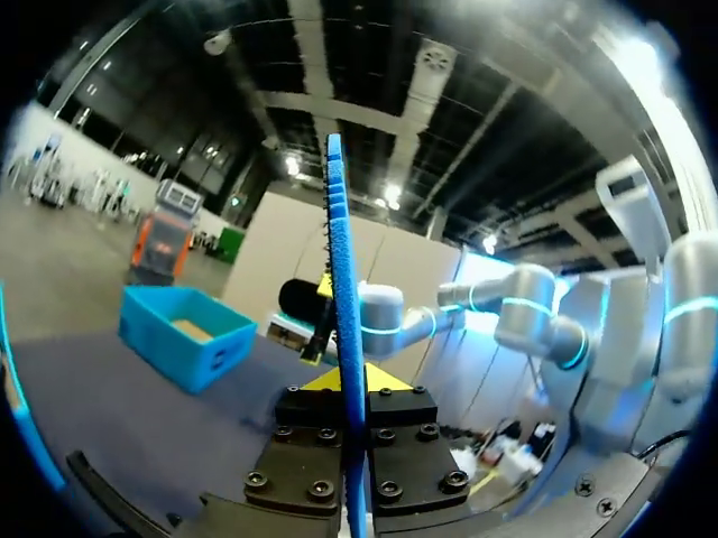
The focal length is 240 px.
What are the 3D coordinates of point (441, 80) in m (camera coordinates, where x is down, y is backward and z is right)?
(-3.367, -2.876, 1.460)

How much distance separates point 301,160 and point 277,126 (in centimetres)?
141.0

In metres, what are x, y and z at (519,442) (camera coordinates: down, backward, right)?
(1.893, -1.680, 1.838)

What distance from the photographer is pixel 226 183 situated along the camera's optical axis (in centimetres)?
627.2

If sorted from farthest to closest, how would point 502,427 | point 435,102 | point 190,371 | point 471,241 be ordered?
point 471,241 → point 435,102 → point 502,427 → point 190,371

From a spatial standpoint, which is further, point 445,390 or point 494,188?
point 494,188

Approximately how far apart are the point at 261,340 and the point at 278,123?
6.72 meters

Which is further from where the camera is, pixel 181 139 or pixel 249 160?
pixel 249 160

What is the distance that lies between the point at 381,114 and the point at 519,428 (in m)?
5.70

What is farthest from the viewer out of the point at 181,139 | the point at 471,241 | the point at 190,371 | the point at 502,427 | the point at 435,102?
the point at 471,241

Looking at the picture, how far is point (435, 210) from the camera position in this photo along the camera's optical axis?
6.34 metres

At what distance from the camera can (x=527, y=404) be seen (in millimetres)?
1954

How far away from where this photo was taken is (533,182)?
4017 millimetres

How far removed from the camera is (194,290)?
737 mm

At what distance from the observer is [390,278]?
7.562 ft

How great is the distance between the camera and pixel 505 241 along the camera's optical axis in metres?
5.58

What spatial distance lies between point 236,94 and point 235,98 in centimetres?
12.6

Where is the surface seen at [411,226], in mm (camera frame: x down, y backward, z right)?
(-1417, -6850, 1612)

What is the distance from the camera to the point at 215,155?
5550 mm

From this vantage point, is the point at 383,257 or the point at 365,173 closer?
the point at 383,257

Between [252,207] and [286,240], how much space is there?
5.12 metres

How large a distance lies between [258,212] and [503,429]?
3881 mm

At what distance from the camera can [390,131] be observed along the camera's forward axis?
14.678 ft
